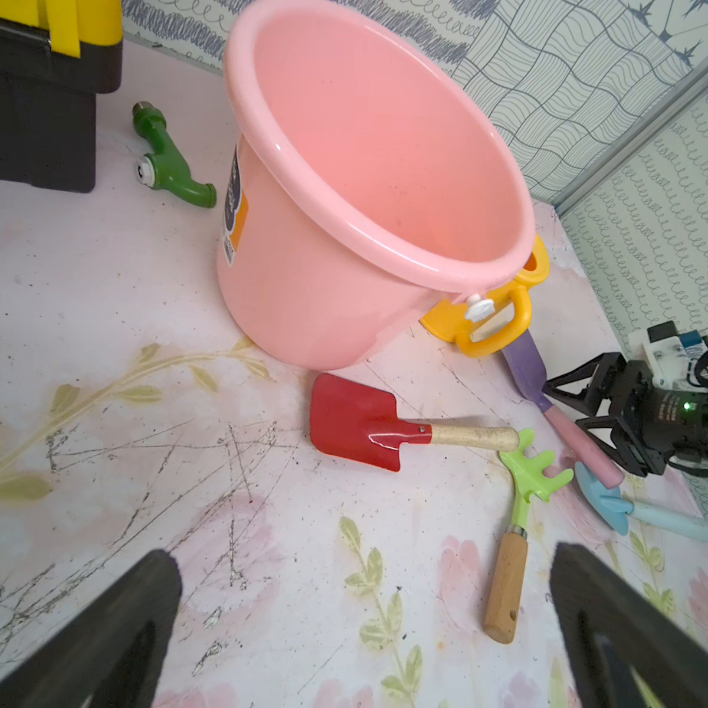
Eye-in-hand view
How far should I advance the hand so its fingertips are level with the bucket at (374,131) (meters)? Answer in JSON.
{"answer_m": 0.317}

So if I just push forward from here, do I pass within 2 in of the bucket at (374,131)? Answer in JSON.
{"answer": false}

